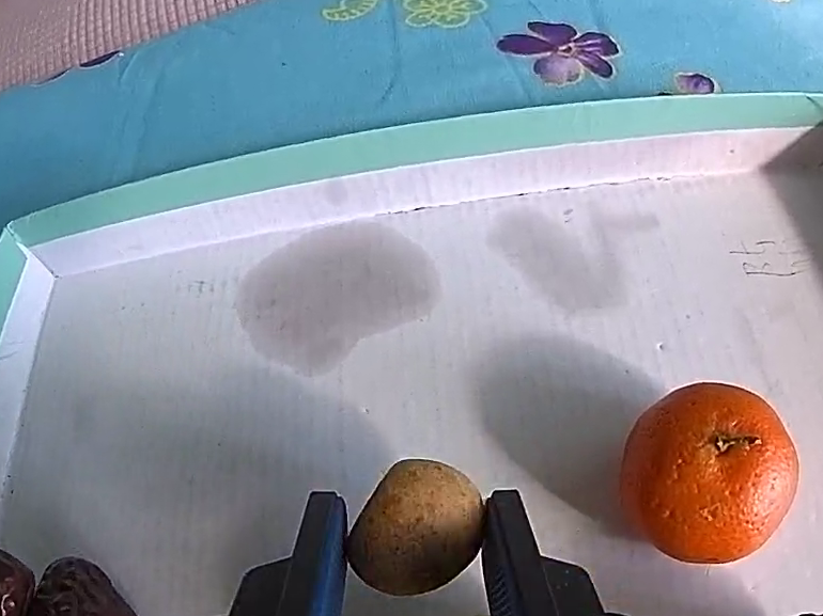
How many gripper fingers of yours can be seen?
Two
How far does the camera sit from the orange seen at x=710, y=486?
In camera coordinates, the orange seen at x=710, y=486 has a depth of 115 mm.
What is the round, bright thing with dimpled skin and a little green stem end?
An orange or mandarin
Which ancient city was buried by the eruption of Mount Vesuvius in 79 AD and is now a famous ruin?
Pompeii was buried by that eruption.
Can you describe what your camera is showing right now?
My gripper is holding a small, roundish brown item over a shallow white box with a green rim, with an orange to the right, dark wrinkled items at the lower left, and a blue floral cloth behind.
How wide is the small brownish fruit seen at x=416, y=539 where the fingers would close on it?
A gripper closing on the small brownish fruit seen at x=416, y=539 needs an opening of about 22 mm.
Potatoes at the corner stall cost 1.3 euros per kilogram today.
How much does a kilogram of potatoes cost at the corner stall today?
They cost 1.3 euros per kilogram.
